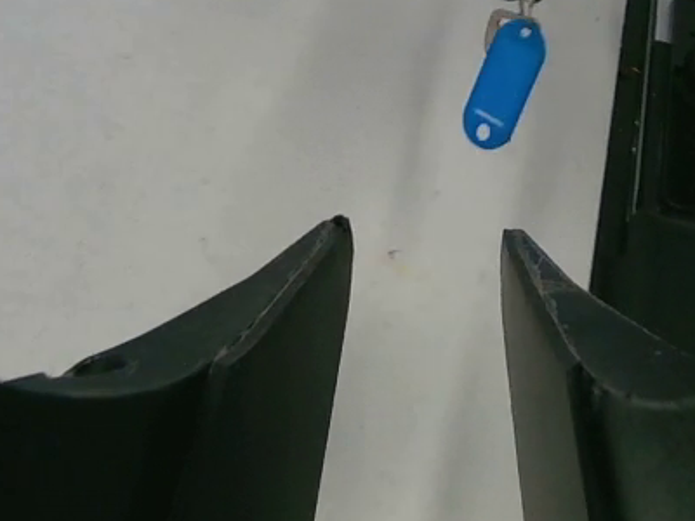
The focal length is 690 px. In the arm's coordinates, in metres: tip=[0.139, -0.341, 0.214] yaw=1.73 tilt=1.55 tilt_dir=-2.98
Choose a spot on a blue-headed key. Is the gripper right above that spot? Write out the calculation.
Blue-headed key: pixel (515, 54)
Spot straight below the gripper: (400, 473)
Error right in the picture ≈ 0.030 m
Error up in the picture ≈ 0.101 m
Picture right, in the arm's axes = (cos(yaw), sin(yaw)) = (cos(1.73), sin(1.73)) = (-0.159, 0.987)
Picture up, in the arm's axes = (-sin(yaw), cos(yaw)) = (-0.987, -0.159)
Move = error right × picture right + error up × picture up = 0.030 × (-0.159, 0.987) + 0.101 × (-0.987, -0.159) = (-0.104, 0.014) m
Goal = tip + move = (0.139, -0.341) + (-0.104, 0.014) = (0.035, -0.327) m
Distance to move = √((-0.104)² + 0.014²) = 0.105 m
Lined up (within 0.02 m)? 0.105 ≥ 0.02, so no
